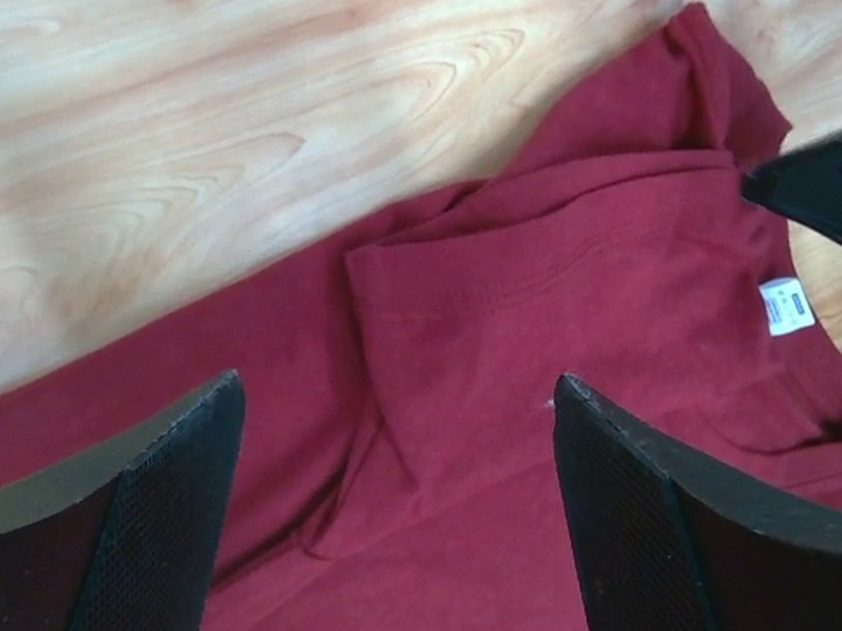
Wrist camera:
To make more packing room between the gripper and the label near x=784, y=294, which direction should the label near x=784, y=294 be pushed, as seen from the camera, right or left?
right
Which direction, right or left, would a camera pan that heads away from the label near x=784, y=294?
left
